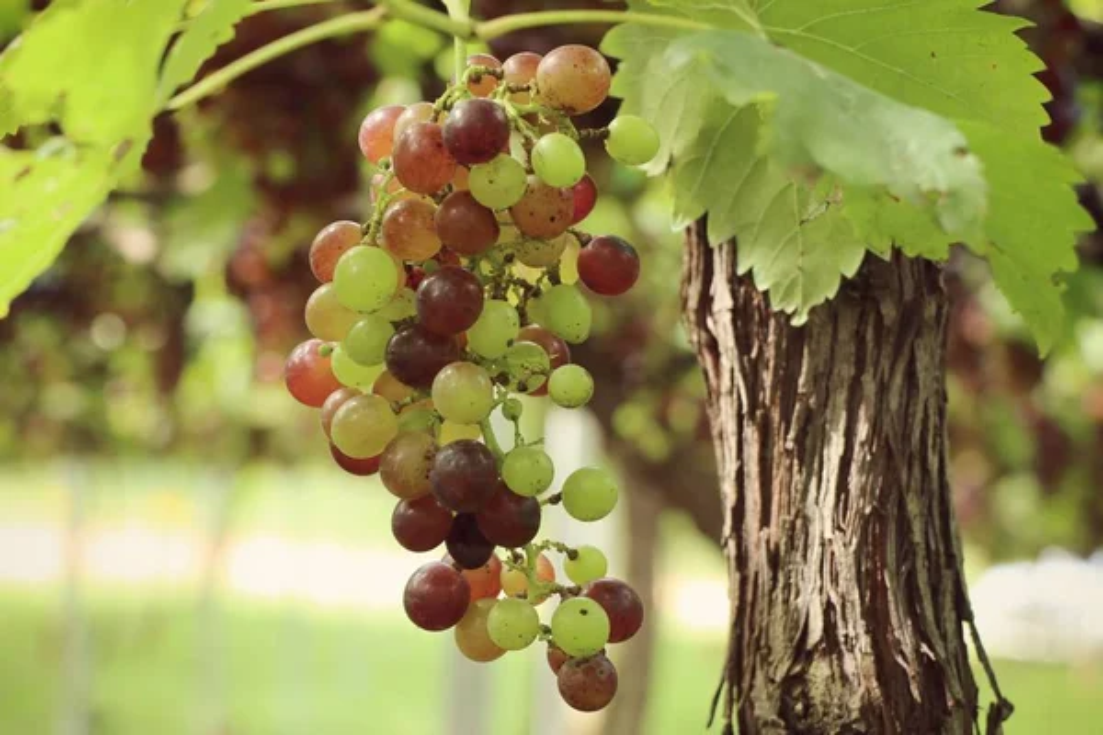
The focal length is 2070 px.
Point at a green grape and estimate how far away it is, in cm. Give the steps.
Pixel: (366, 278)
Edge pixels: (346, 307), (385, 250)
Size in the image = √((385 − 346)² + (307 − 250)²) = 69 px
Actual size ≈ 1.8 cm
Depth = focal length × actual size / size in the image = 2070 × 1.8 / 69 = 54.0 cm
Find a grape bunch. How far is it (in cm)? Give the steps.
Pixel: (478, 350)
Edge pixels: (467, 63), (495, 658)
Size in the image = √((495 − 467)² + (658 − 63)²) = 596 px
Actual size ≈ 15.9 cm
Depth = focal length × actual size / size in the image = 2070 × 15.9 / 596 = 55.2 cm
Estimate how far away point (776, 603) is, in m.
0.631
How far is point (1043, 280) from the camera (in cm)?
57.7
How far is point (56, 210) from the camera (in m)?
0.553
